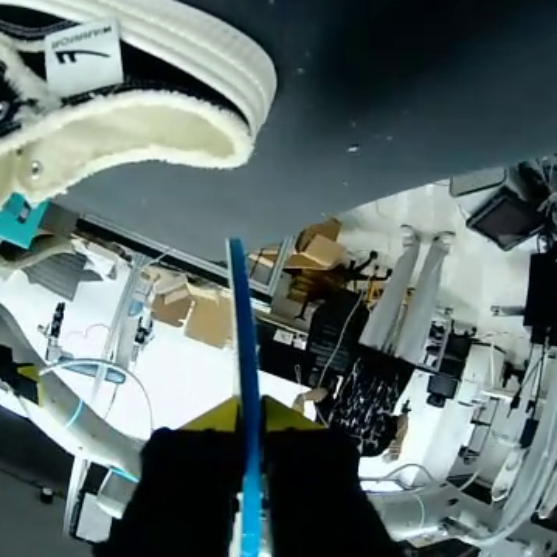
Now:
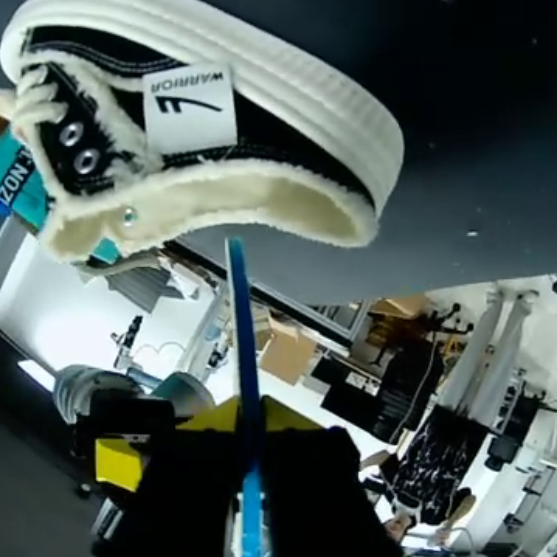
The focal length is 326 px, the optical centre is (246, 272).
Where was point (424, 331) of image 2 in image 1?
[343, 281]
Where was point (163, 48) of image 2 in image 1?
[62, 13]
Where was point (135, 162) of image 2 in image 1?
[38, 105]
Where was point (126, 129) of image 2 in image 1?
[30, 81]
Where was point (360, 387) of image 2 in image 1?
[289, 343]
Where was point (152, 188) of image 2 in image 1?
[53, 126]
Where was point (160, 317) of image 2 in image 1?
[82, 301]
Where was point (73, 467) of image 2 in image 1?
[31, 474]
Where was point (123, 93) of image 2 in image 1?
[28, 54]
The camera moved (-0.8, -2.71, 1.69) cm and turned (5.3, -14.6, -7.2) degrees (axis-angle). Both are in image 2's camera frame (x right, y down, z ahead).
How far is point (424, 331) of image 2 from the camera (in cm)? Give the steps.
Same point in image 1: (343, 281)
Lens distortion: too large to triangulate
Depth: about 239.5 cm
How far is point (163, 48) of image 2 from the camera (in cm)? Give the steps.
Same point in image 1: (62, 13)
Lens distortion: too large to triangulate
Depth: about 10.8 cm
